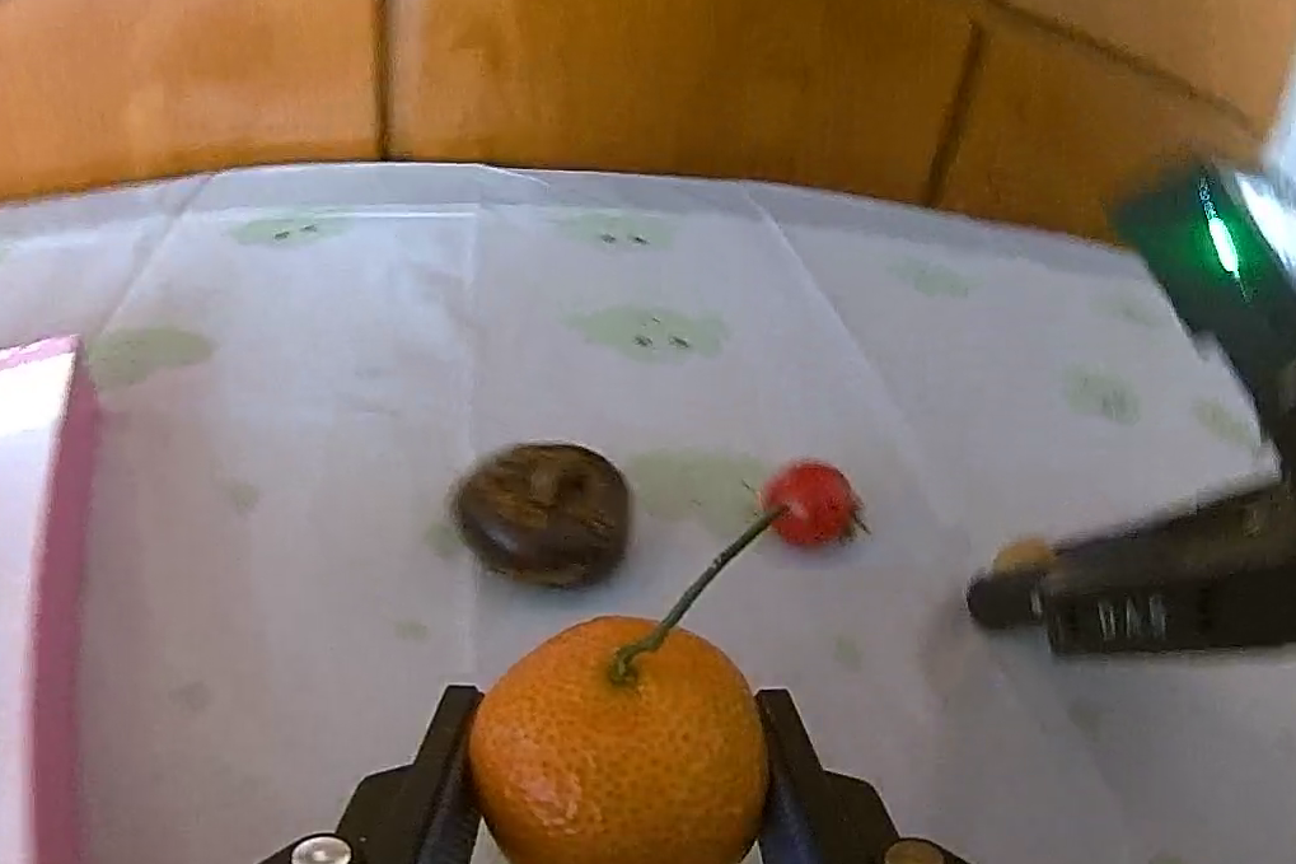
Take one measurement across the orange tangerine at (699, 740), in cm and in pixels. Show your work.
True span ≈ 3.4 cm
Edge pixels: (618, 616), (760, 832)
Span in pixels = √((760 - 618)² + (832 - 616)²) = 258 px
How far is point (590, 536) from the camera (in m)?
0.20
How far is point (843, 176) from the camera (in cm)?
50.0
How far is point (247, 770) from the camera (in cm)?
15.8
